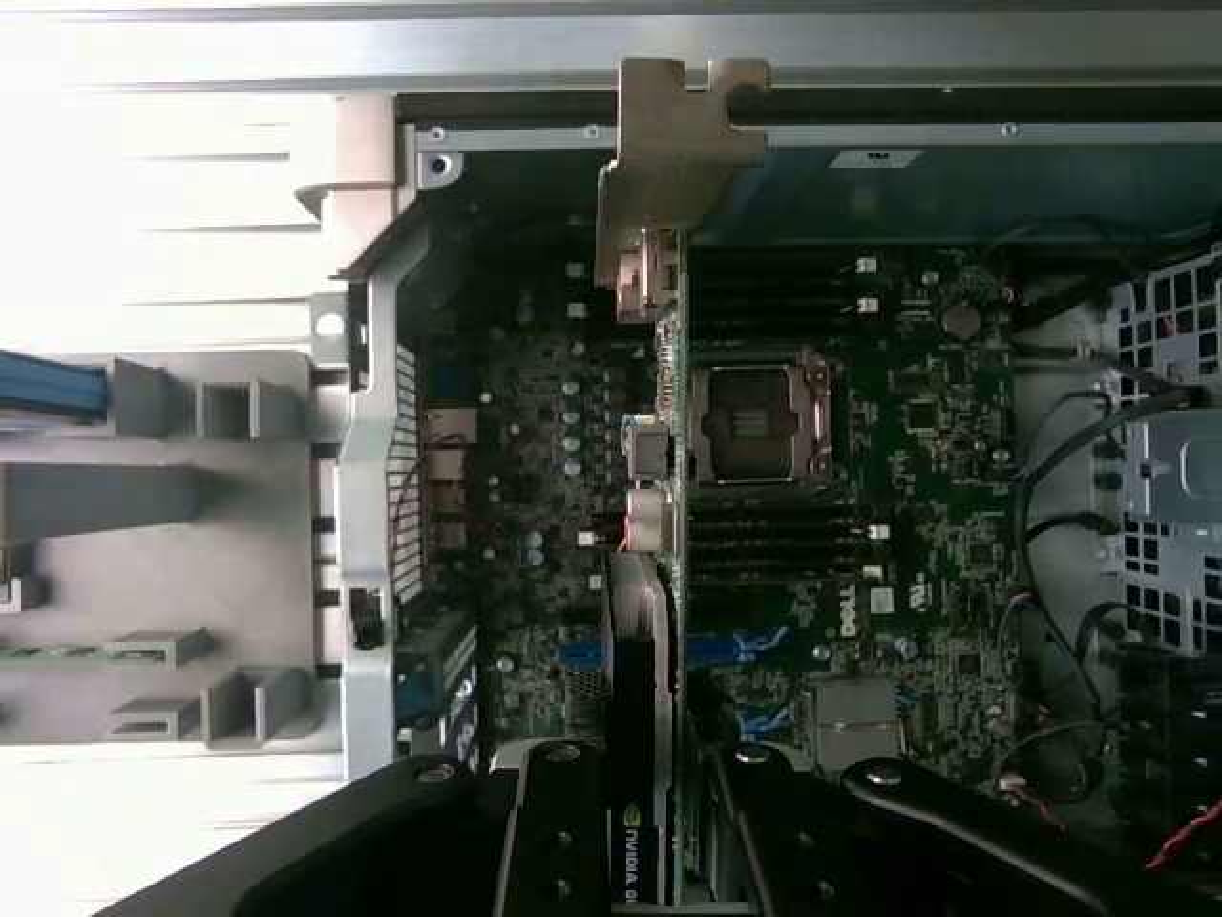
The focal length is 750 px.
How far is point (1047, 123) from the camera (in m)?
0.25
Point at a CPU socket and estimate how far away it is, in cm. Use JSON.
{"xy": [760, 415], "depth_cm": 39.0}
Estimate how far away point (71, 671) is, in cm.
39.8
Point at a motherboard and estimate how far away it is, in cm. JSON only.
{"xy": [846, 469], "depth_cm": 39.3}
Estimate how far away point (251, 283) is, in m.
0.41
